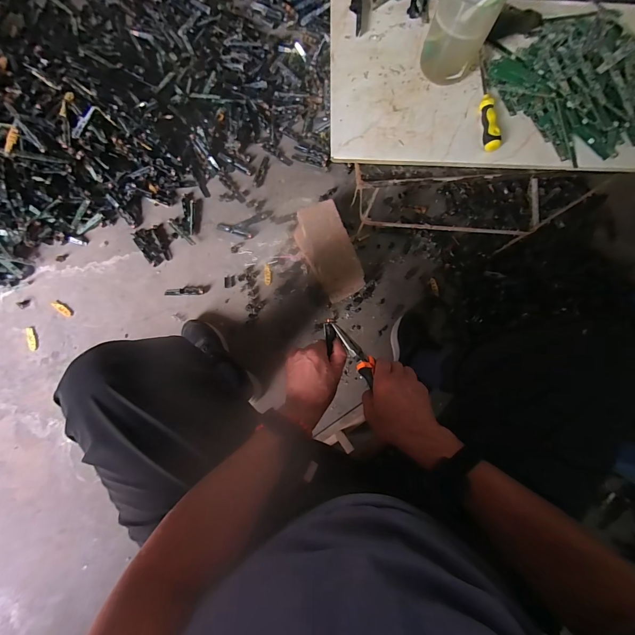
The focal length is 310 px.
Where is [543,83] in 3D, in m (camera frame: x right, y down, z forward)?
(0.315, -0.325, 0.437)

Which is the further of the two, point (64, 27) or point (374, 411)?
point (64, 27)

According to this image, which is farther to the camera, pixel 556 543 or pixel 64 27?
pixel 64 27

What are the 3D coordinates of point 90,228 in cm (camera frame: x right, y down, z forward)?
(-59.3, -23.2, 82.1)

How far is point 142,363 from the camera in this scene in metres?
0.458

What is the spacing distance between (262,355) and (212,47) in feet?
2.891

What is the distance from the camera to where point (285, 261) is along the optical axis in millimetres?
859

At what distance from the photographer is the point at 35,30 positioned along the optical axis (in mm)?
844

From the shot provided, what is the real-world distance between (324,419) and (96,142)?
33.81 inches

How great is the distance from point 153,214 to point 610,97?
0.932 m

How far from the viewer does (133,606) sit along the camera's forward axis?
243 mm

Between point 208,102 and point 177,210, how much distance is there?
29.9 cm

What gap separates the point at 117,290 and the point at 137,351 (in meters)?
0.462

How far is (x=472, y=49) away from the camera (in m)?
0.408

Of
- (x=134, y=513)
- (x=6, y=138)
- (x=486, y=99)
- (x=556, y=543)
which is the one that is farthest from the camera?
(x=6, y=138)

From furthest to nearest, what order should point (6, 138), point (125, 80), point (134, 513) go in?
1. point (125, 80)
2. point (6, 138)
3. point (134, 513)

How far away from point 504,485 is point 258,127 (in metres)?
0.976

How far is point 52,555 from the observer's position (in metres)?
0.698

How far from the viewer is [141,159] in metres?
0.805

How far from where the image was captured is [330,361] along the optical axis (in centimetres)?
43.7

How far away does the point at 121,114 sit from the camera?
0.737 metres

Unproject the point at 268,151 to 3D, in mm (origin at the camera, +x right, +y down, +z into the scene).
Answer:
(-141, -473, 896)

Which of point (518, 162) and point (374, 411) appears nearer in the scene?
point (374, 411)
